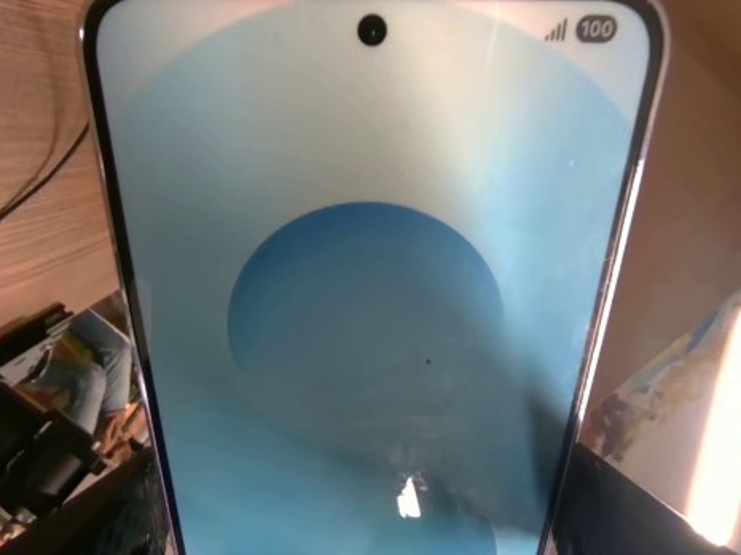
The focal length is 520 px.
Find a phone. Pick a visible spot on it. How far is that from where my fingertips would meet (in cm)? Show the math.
Where the fingertips would meet: pixel (351, 471), depth ≈ 9.5 cm
Phone: pixel (372, 153), depth ≈ 6.8 cm
Forward = object depth − fingertip depth = 6.8 − 9.5 = -2.7 cm
Right of the fingertips ≈ 0.3 cm
Down from the fingertips ≈ -5.2 cm
Distance = √(forward² + right² + down²) = √((-2.7)² + 0.3² + (-5.2)²) = 5.9 cm
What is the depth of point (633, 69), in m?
0.063
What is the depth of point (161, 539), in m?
0.088
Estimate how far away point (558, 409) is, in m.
0.081
